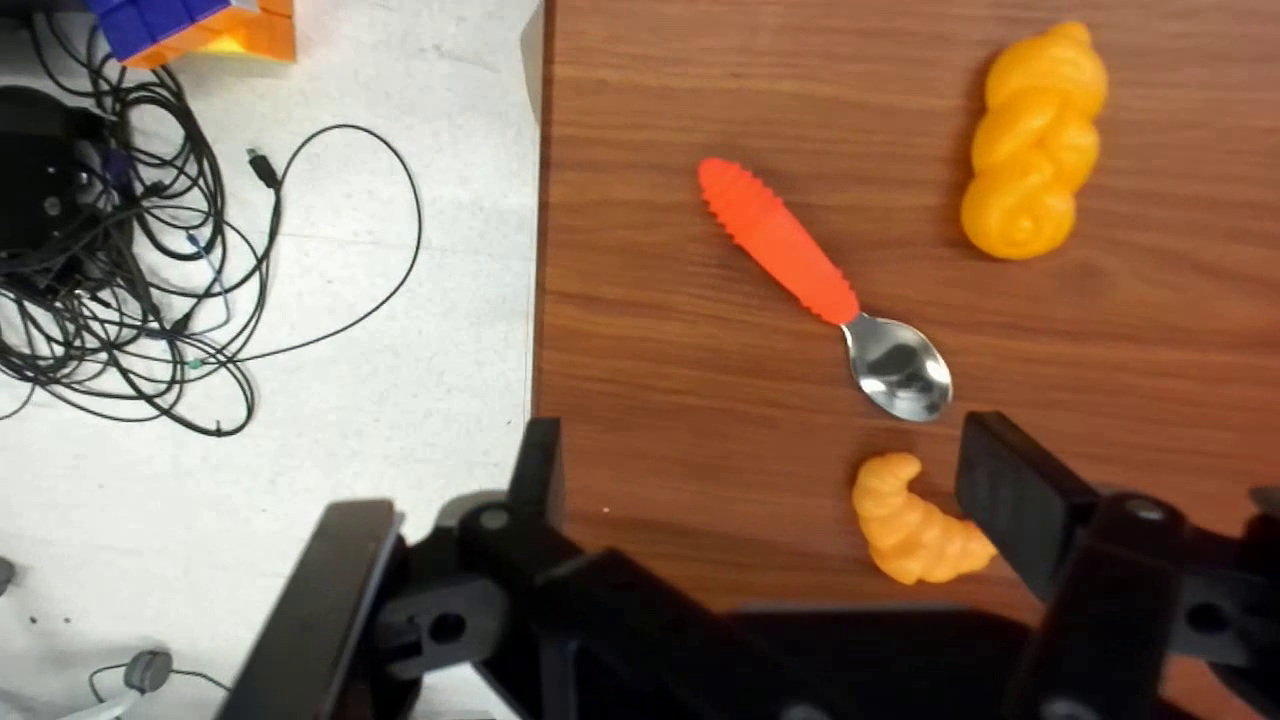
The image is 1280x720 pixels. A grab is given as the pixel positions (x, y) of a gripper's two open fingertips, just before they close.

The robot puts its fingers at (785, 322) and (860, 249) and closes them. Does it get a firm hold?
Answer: Yes

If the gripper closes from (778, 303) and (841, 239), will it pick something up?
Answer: Yes

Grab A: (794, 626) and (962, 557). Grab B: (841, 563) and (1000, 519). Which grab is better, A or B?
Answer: B

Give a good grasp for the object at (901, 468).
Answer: [[840, 549], [964, 486]]

